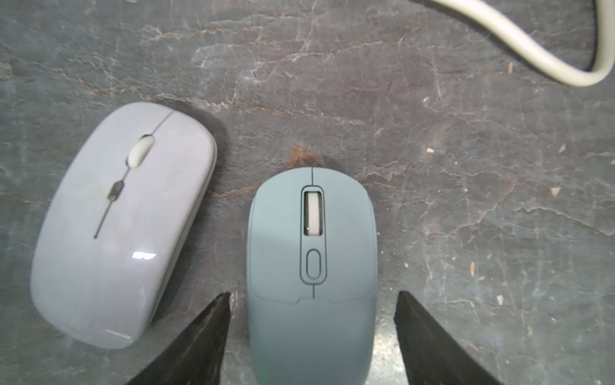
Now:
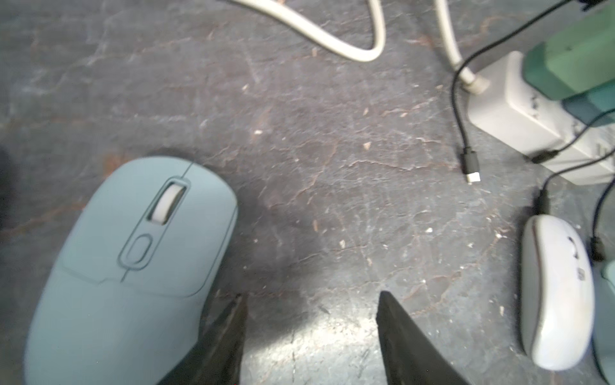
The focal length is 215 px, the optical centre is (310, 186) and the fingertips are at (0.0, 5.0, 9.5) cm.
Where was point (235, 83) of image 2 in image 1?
[417, 94]
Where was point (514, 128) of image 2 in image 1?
out of view
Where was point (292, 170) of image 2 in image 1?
[459, 200]
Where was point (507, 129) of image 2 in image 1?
out of view
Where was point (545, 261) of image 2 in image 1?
out of view
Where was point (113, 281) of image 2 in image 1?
[307, 299]
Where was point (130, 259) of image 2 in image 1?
[311, 275]
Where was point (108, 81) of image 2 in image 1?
[305, 78]
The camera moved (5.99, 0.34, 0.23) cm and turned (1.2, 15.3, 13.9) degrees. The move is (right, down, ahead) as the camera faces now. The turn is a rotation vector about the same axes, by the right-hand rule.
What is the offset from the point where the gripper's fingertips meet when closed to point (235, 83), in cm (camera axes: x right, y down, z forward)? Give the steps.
In image 1: (417, 94)
Lens distortion: small
Corrected for the turn = (417, 94) rotated by (-1.2, -15.3, -13.9) degrees = (331, 91)
Shift in x = 331 - 235 = 96 px
Pixels from centre = 331 - 310 = 21 px
Depth = (focal length · move right - pixels from centre · move ahead) / shift = (215 · 5.99 - 21 · 0.23) / 96 = (1287.85 - 4.83) / 96 = 1283.02 / 96 = 13.4 cm
Right of the camera ≈ -4.7 cm
Down from the camera ≈ -6.0 cm
From the fingertips = (right, down, depth) - fingertips = (-4.7, -6.0, 13.4) - (0.0, 5.0, 9.5) = (-4.7, -11.0, 3.9) cm
Between the fingers? no
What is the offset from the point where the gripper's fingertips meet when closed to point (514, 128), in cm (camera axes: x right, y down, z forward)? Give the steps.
In image 1: out of view, so can't triangulate
Depth by eye ≈ 17.4 cm
Right of the camera ≈ 16.5 cm
Down from the camera ≈ -4.4 cm
From the fingertips = (right, down, depth) - fingertips = (16.5, -4.4, 17.4) - (0.0, 5.0, 9.5) = (16.5, -9.4, 7.9) cm
Between the fingers? no
